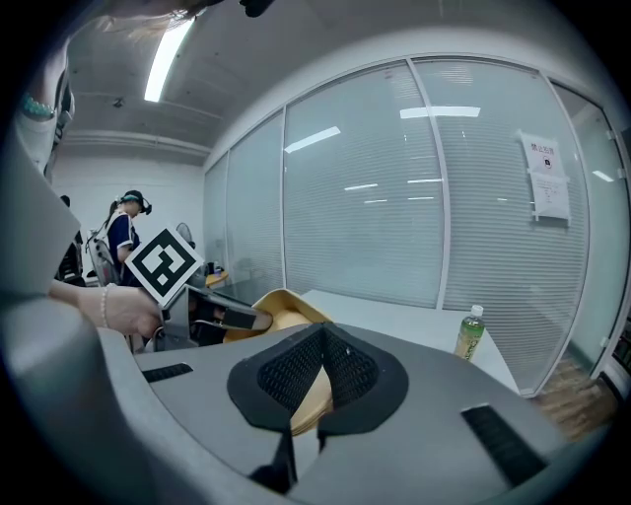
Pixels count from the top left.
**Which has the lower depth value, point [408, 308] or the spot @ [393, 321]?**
The spot @ [393, 321]

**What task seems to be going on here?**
Someone seems to be using hand-held grippers to handle a yellowish object at a white table.

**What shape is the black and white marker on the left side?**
A square, tilted on its corner

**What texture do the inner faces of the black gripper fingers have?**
They are covered with a fine, bumpy grid-like texture.

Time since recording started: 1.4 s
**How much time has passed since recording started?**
1.4 seconds have passed since recording started.

